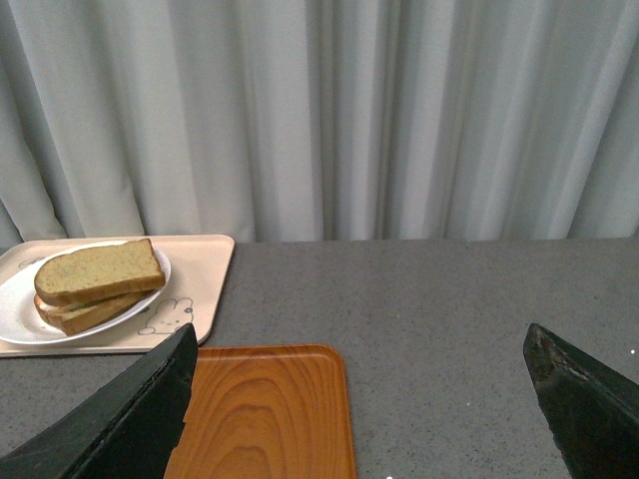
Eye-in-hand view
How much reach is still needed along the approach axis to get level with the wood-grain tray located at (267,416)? Approx. 18.3 centimeters
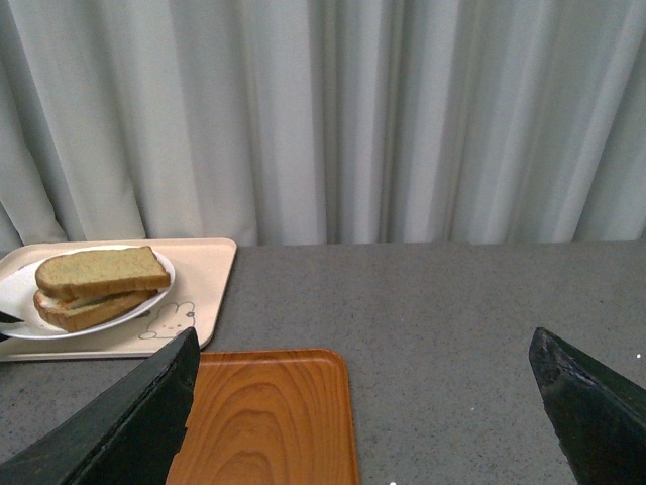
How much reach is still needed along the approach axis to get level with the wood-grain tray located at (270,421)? Approx. 18.3 centimeters
